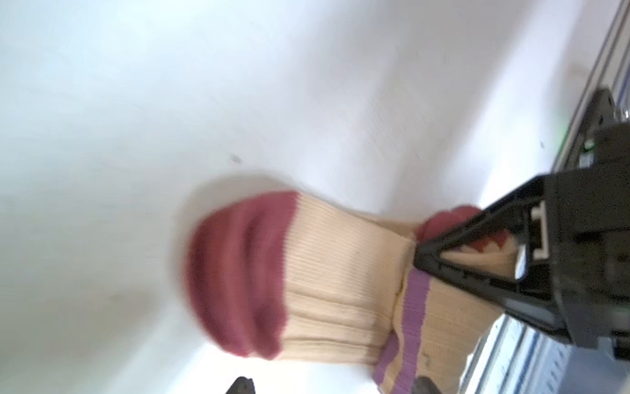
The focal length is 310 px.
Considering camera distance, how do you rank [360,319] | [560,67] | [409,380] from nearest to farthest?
[409,380] → [360,319] → [560,67]

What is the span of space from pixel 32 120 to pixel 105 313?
70 mm

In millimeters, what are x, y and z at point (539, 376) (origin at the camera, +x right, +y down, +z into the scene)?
(207, 155, 256)

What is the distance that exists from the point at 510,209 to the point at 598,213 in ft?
0.15

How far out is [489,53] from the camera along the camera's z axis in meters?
0.24

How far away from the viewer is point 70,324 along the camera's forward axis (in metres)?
0.12

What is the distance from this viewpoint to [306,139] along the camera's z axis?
0.16 meters

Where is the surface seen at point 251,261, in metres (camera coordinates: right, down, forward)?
(-0.029, 0.029, 0.142)

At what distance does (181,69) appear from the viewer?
139 mm

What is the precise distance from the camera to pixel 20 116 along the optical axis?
115mm

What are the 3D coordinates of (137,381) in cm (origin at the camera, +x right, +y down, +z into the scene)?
(-7.3, 7.1, 12.5)

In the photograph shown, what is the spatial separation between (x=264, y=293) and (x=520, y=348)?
24.3 cm

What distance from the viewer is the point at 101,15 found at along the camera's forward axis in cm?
12.8

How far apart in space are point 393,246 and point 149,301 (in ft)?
0.43

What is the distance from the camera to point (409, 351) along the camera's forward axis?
160 mm

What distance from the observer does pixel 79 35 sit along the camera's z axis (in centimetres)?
12.4

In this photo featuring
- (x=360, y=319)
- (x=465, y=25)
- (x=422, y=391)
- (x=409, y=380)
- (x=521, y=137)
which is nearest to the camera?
(x=422, y=391)

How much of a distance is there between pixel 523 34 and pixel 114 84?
30.5 centimetres

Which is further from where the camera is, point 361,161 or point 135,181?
point 361,161

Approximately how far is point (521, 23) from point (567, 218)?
8.84 inches

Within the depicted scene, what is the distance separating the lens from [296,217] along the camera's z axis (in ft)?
0.52

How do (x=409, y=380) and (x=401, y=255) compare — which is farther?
(x=401, y=255)

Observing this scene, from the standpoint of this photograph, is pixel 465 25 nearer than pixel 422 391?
No
